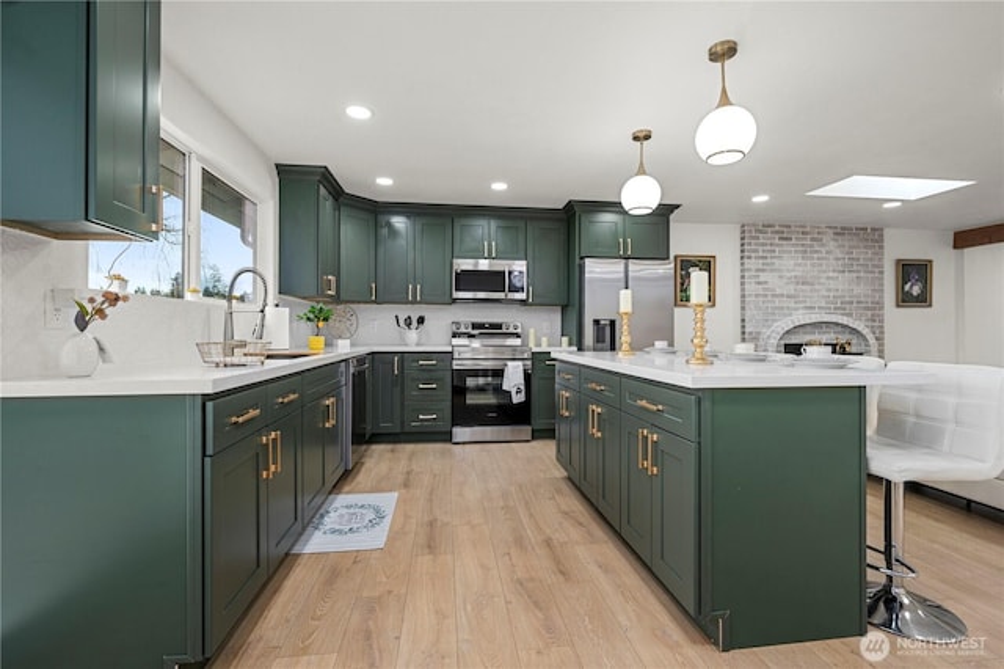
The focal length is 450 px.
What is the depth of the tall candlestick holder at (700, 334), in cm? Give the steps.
Edge pixels: (699, 304), (699, 365)
Actual span ≈ 27.5 cm
Apparent span = 365 - 304 = 61 px
Distance from the camera = focal length × actual span / apparent span = 450 × 27.5 / 61 = 202.9 cm
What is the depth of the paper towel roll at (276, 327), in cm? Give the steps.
Edge pixels: (277, 306), (276, 349)
Actual span ≈ 27.2 cm
Apparent span = √((277 - 276)² + (349 - 306)²) = 43 px
Distance from the camera = focal length × actual span / apparent span = 450 × 27.2 / 43 = 284.7 cm
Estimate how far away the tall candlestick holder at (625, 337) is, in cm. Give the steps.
Edge pixels: (626, 312), (626, 356)
Actual span ≈ 29.2 cm
Apparent span = 356 - 312 = 44 px
Distance from the camera = focal length × actual span / apparent span = 450 × 29.2 / 44 = 298.6 cm
